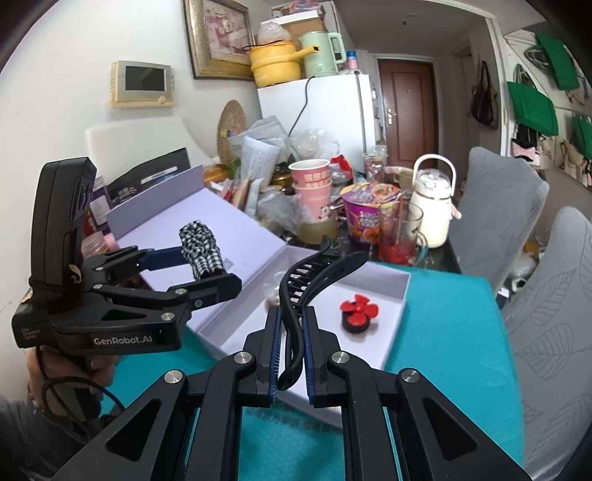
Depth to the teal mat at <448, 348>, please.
236mm.
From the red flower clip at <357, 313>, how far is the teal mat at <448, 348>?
144mm.
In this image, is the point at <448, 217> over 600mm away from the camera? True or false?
False.
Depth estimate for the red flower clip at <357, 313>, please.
288mm.
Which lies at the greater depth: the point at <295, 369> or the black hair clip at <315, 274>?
The black hair clip at <315, 274>.
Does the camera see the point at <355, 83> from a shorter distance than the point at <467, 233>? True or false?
False.
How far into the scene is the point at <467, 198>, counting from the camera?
635mm.
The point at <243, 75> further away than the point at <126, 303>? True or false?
True.
